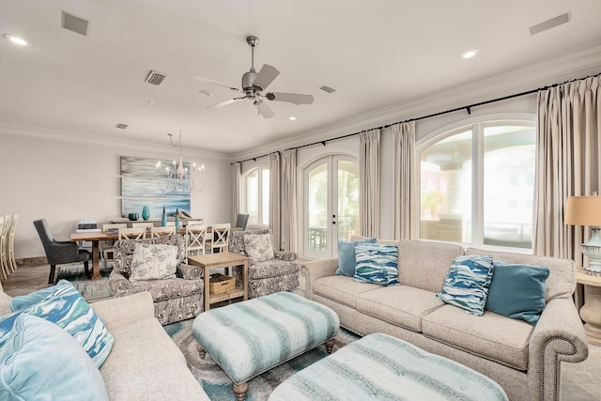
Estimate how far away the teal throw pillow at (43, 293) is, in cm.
146.1
